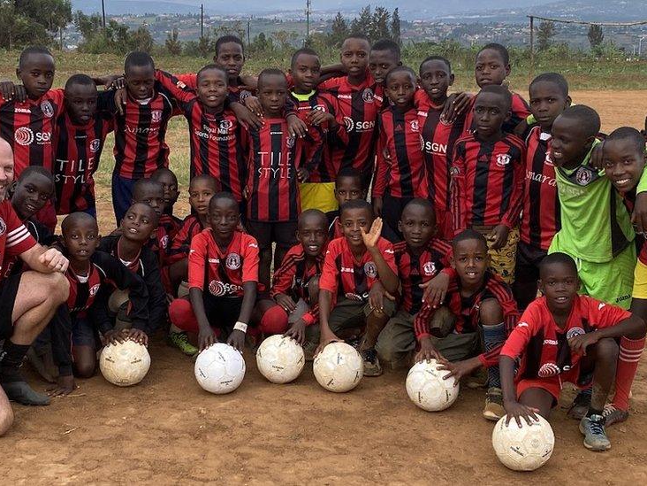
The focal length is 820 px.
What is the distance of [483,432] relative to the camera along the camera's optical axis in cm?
484

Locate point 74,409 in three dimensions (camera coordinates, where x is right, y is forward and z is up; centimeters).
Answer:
(-152, 495, -102)

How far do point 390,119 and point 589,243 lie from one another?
2.08 meters

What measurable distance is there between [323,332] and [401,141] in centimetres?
179

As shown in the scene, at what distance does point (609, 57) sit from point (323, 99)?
36.3 meters

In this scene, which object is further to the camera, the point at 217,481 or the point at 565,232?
the point at 565,232

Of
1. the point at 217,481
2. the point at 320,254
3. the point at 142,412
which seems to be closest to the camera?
the point at 217,481

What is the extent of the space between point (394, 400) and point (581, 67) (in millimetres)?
32111

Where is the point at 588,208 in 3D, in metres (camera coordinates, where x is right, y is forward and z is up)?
(1.57, 4.95, 0.21)

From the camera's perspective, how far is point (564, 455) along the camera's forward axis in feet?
15.0

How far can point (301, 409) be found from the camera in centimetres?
505

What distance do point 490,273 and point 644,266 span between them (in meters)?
1.02

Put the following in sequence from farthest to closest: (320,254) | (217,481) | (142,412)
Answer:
(320,254) → (142,412) → (217,481)

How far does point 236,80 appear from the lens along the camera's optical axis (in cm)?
696

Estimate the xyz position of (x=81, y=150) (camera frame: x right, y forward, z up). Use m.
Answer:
(-1.93, 6.46, 0.74)

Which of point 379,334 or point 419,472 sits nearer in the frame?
point 419,472

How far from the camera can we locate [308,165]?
670 cm

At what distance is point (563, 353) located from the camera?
4785 millimetres

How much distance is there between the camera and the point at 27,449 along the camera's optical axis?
441 cm

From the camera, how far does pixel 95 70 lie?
91.1 feet

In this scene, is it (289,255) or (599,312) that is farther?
(289,255)

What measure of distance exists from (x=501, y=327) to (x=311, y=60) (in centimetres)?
273

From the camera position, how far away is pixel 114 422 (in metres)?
4.78
